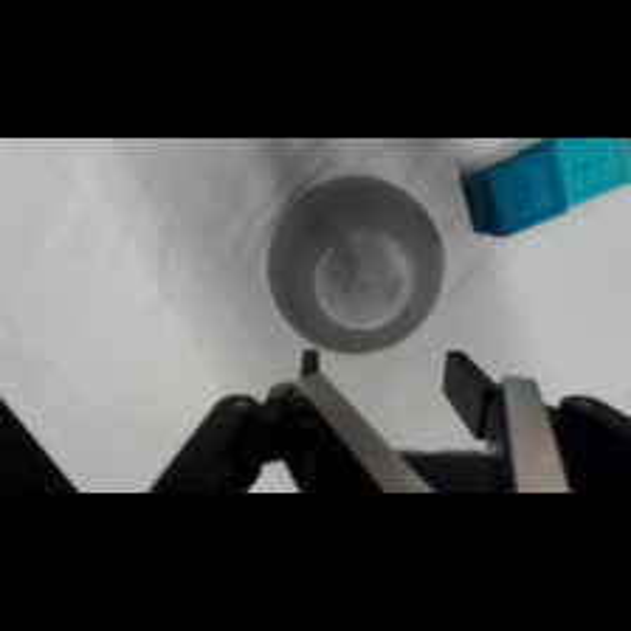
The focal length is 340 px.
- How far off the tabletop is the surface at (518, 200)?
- Measured up from the tabletop, the surface at (518, 200) is at 5.0 cm.
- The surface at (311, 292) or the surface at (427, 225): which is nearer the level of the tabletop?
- The one that's lower is the surface at (427, 225).
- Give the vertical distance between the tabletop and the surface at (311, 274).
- Relative to the tabletop, the height of the surface at (311, 274) is 6.3 cm.
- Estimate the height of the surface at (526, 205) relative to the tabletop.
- The surface at (526, 205) is 5.0 cm above the tabletop.
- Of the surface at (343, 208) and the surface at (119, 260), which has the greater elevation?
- The one that's higher is the surface at (343, 208).
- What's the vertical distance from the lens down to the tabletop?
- The lens's height over the tabletop is 34.9 cm.
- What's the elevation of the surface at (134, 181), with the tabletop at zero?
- Relative to the tabletop, the height of the surface at (134, 181) is 0.0 cm.
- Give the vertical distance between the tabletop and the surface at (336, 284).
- Relative to the tabletop, the height of the surface at (336, 284) is 6.6 cm.
